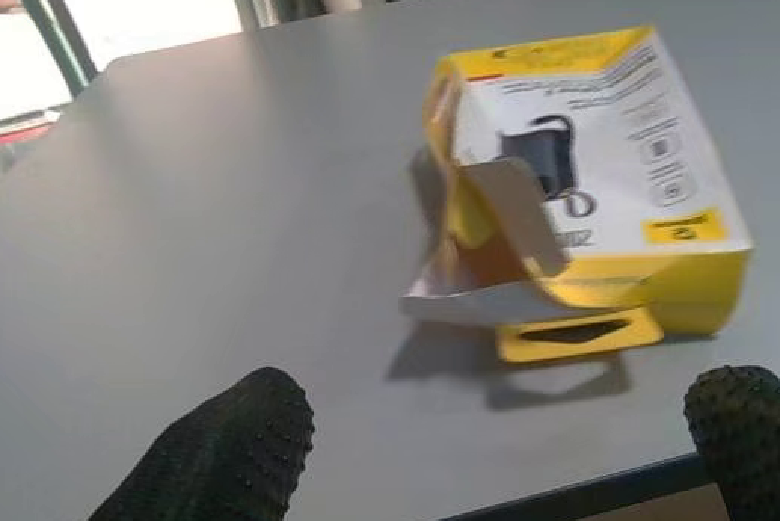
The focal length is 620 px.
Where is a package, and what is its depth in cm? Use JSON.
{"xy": [584, 181], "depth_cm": 23.6}
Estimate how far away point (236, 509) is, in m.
0.072
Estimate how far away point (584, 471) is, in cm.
17.8
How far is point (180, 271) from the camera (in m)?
0.293
